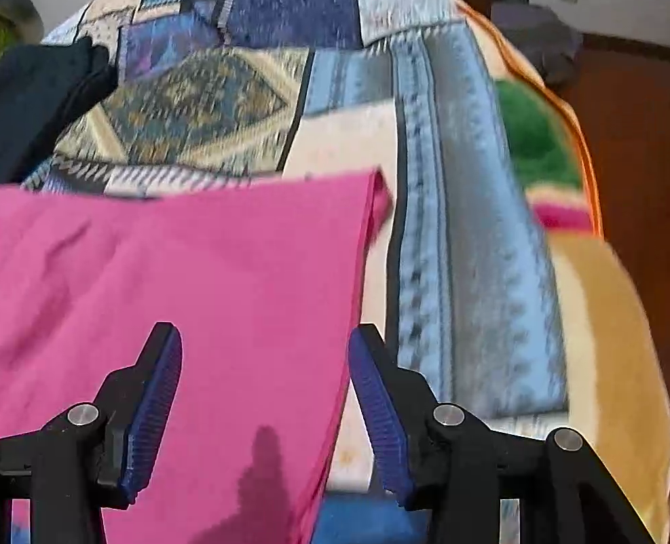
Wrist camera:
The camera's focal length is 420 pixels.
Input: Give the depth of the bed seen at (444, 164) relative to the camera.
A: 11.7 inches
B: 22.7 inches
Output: A
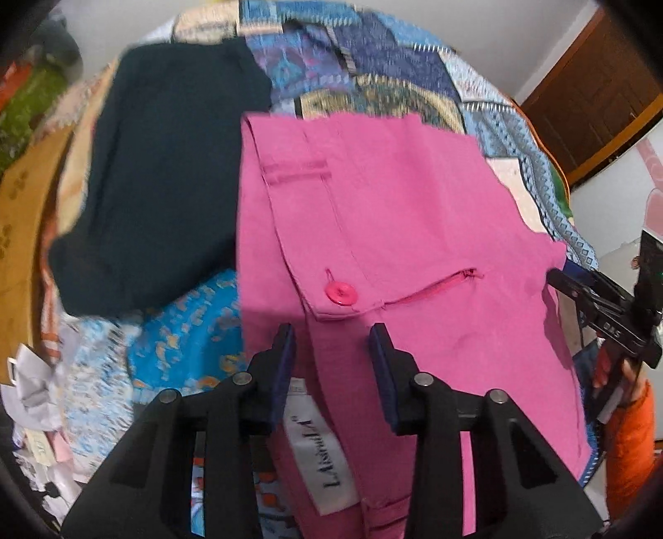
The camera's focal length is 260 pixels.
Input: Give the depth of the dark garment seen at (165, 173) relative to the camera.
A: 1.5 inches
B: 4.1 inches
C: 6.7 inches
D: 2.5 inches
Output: C
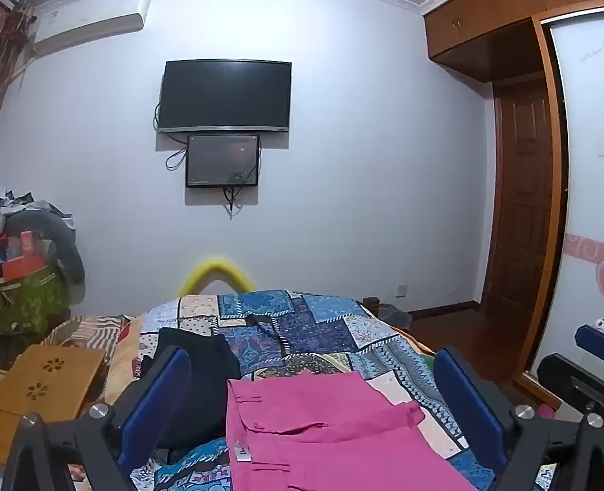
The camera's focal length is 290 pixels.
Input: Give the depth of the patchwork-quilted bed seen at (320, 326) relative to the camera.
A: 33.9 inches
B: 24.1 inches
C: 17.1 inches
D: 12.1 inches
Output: A
